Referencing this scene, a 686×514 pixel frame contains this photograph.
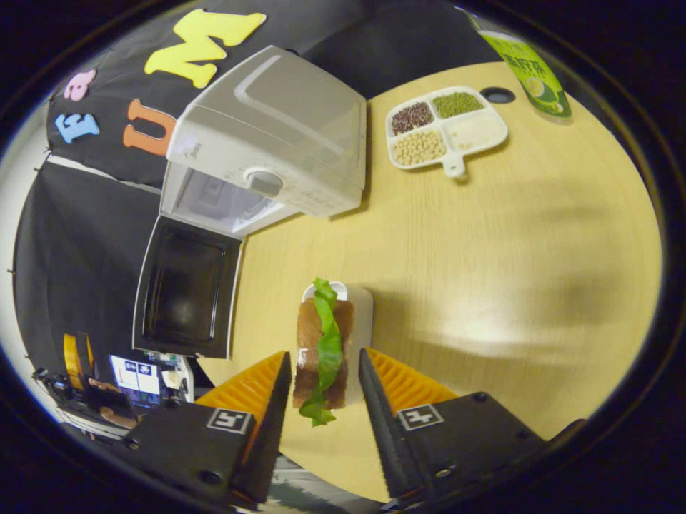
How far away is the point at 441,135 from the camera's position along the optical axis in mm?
217

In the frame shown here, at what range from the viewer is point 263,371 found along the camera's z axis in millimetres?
104

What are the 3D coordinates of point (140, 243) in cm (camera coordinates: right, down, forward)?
(-117.0, -10.3, 94.7)

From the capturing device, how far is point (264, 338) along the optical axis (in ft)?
1.258

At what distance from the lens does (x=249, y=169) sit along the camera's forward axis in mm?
206

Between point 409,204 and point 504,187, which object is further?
point 409,204

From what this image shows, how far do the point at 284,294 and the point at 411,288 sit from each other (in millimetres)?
234

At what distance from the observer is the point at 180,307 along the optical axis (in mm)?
429

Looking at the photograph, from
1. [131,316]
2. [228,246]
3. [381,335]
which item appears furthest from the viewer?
[131,316]

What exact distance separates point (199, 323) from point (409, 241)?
20.03 inches

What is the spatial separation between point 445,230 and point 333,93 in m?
0.299

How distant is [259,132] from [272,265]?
0.300 m

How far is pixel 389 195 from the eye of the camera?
0.879ft

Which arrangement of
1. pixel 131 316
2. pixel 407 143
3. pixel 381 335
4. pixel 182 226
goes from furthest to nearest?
pixel 131 316, pixel 182 226, pixel 407 143, pixel 381 335

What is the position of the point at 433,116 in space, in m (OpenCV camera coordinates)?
(0.126, -0.208, 0.231)

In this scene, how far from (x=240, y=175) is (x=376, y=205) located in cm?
16.7

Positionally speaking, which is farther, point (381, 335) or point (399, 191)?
point (399, 191)

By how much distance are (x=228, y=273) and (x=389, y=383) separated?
0.534 m

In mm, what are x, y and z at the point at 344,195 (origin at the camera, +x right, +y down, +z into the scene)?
(3, -81, 258)

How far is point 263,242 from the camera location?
1.617 ft

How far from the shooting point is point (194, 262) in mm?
480

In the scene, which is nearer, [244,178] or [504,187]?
[504,187]

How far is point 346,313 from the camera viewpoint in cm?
14.5
